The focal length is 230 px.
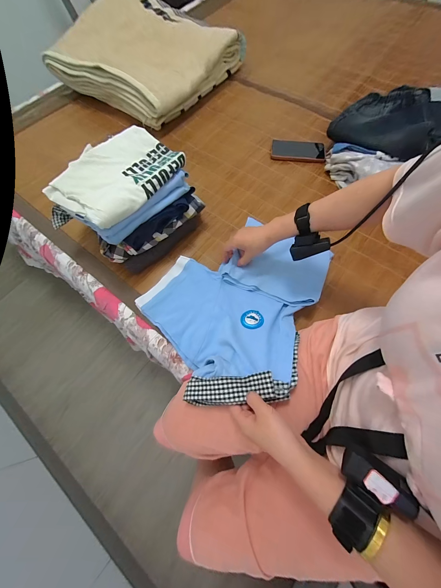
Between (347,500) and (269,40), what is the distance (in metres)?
1.393

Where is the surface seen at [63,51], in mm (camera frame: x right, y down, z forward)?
(-509, -787, 745)

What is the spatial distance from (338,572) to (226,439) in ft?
0.710

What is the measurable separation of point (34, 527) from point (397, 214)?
998 mm

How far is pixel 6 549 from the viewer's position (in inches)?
19.83

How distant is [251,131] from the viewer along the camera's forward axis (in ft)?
2.446

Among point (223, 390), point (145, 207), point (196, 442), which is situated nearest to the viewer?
point (223, 390)

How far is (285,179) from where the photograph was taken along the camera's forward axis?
0.676 m

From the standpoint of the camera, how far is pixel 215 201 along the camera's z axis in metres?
0.651

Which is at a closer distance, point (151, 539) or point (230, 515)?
point (230, 515)

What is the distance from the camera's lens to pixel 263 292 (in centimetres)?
53.2

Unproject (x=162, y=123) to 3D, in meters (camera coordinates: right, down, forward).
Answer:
(-0.195, -0.574, 0.773)

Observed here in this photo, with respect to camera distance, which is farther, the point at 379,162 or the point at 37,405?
the point at 37,405

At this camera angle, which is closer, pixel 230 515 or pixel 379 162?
pixel 230 515

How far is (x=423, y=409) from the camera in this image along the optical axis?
0.722ft

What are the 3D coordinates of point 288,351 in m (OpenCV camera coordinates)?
(0.120, 0.102, 0.406)

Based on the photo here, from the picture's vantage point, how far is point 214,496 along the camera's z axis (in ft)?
1.381

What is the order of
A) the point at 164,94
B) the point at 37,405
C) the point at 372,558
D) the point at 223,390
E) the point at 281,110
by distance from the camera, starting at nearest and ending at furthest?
1. the point at 372,558
2. the point at 223,390
3. the point at 164,94
4. the point at 281,110
5. the point at 37,405

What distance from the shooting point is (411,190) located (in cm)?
26.6

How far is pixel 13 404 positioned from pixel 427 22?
2179mm

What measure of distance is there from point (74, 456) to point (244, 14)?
6.134ft

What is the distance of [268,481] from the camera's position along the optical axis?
39.6 centimetres

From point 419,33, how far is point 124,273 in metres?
1.402
